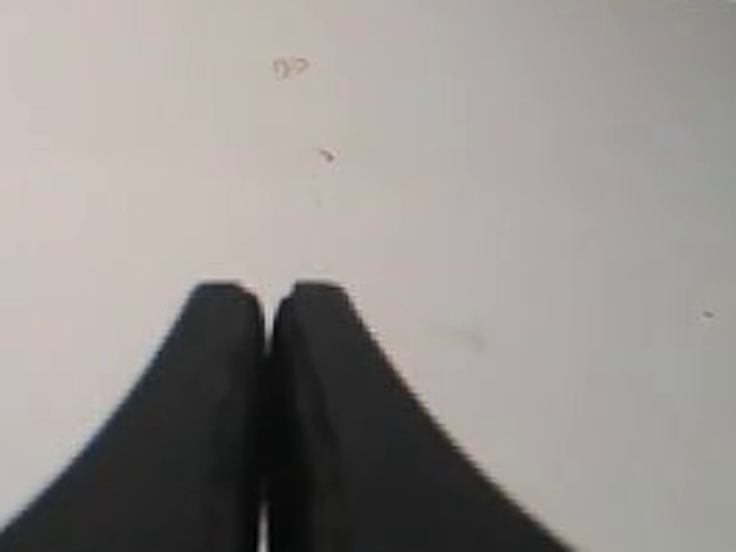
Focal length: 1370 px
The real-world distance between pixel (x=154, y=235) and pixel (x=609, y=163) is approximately 19.7 cm.
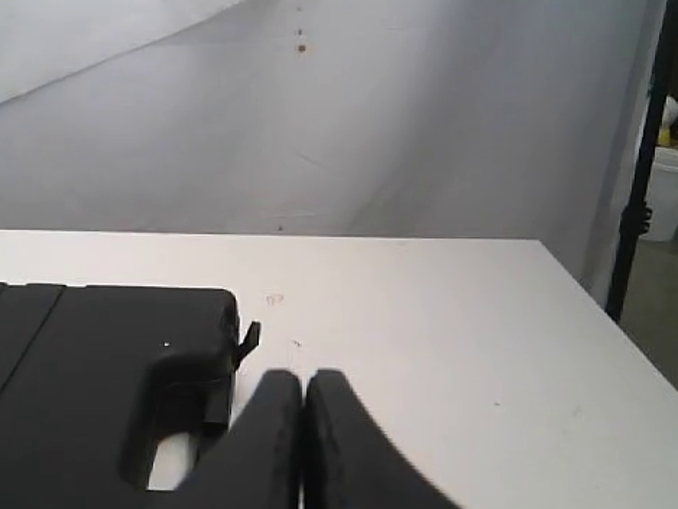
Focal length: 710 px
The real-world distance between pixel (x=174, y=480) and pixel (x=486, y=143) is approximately 74.7 cm.
